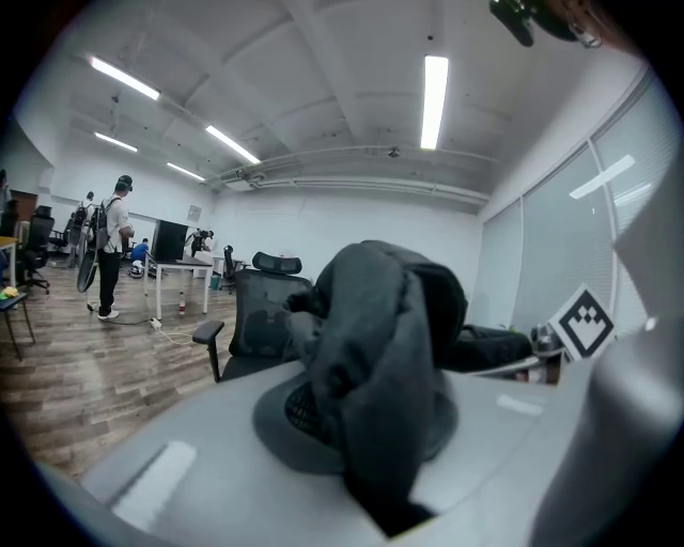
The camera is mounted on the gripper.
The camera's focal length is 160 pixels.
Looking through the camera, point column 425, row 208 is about 294.8 cm away.
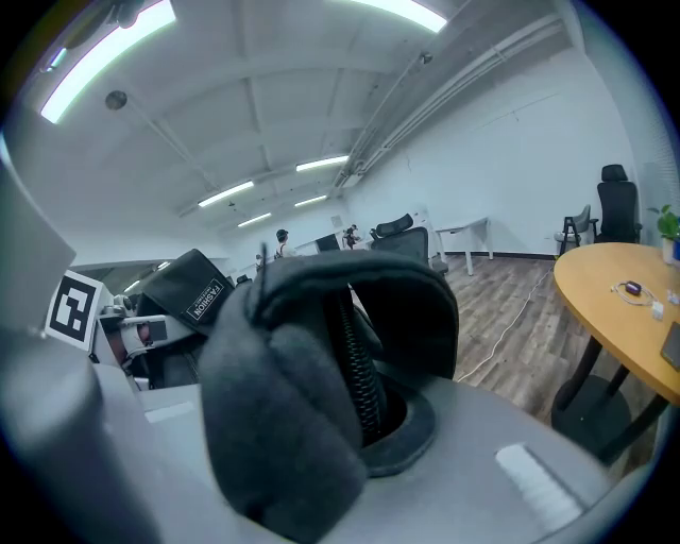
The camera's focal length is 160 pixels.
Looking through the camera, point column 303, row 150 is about 351.5 cm away.
